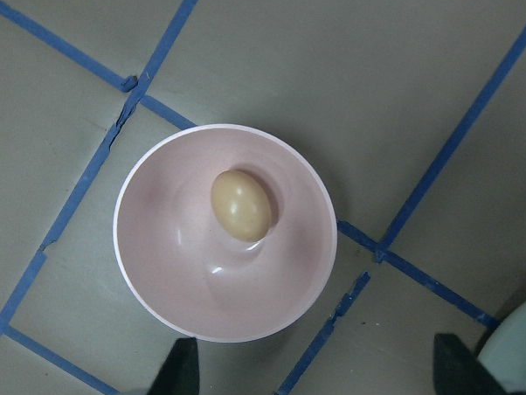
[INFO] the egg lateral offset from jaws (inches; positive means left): +1.7
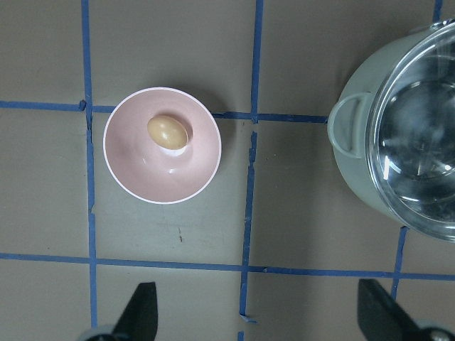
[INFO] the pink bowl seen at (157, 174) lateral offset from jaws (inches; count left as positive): +4.6
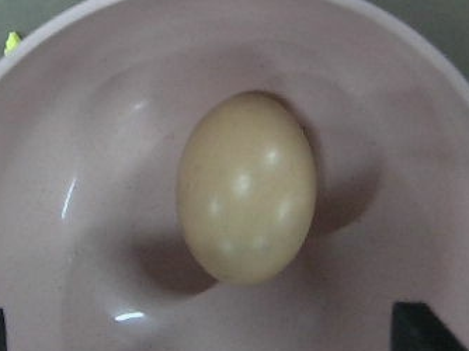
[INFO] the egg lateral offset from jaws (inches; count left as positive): -0.7
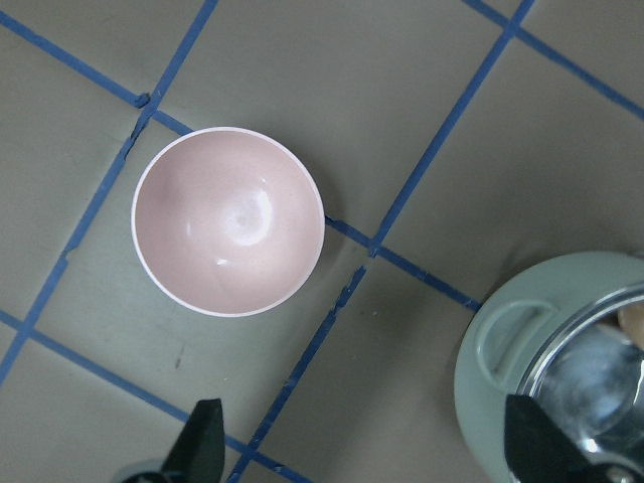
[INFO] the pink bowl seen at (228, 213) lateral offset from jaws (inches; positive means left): +4.1
